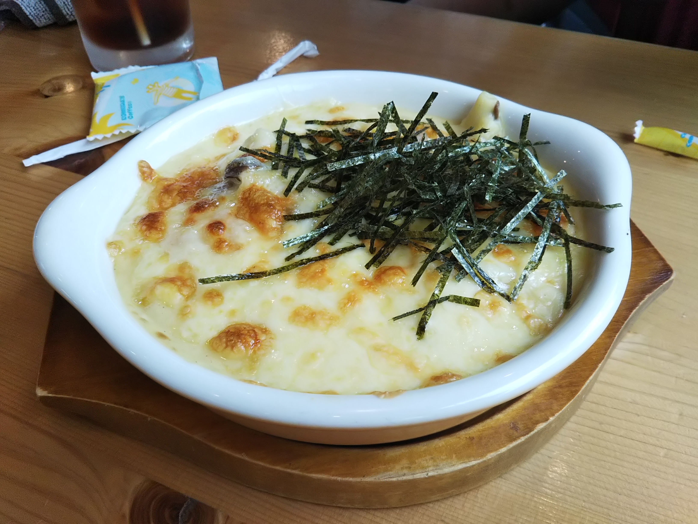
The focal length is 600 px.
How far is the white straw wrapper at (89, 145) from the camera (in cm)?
34.3
